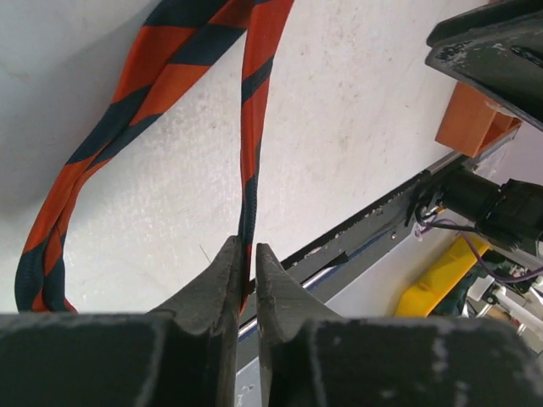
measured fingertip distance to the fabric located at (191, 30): 9.9 centimetres
